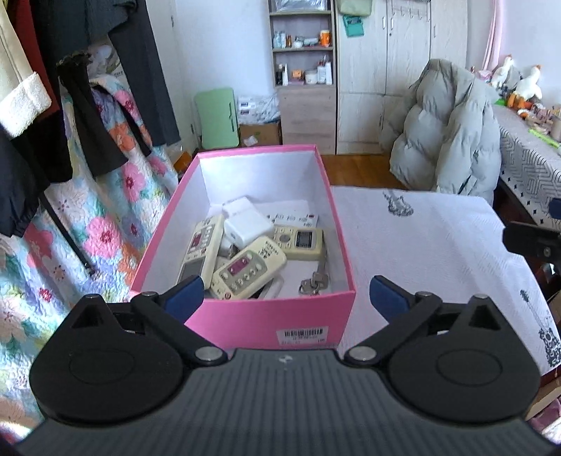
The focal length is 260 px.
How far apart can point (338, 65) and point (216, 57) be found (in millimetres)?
1070

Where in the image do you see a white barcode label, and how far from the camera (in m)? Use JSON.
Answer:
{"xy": [303, 337], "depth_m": 0.239}

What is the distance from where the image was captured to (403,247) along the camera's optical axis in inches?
14.64

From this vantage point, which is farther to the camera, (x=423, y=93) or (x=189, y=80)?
(x=189, y=80)

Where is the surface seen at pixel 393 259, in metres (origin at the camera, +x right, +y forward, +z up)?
(0.161, 0.356, -0.061)

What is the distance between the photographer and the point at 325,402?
0.044 m

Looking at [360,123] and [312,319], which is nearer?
[312,319]

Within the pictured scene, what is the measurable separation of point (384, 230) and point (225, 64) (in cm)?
220.2

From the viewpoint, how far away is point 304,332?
0.761 feet

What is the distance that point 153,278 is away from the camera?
0.808 feet

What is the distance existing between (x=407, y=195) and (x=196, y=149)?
2336 mm

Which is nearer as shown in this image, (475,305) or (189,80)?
(475,305)

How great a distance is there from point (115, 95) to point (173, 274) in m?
0.886

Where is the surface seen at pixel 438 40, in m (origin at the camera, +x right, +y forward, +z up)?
(1.211, 1.415, 1.372)

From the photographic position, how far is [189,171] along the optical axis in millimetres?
379

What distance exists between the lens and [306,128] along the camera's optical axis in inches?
80.27

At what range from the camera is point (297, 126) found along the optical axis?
2036mm

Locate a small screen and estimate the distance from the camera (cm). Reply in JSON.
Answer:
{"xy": [298, 240], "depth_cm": 37.7}

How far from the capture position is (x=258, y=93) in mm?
2150
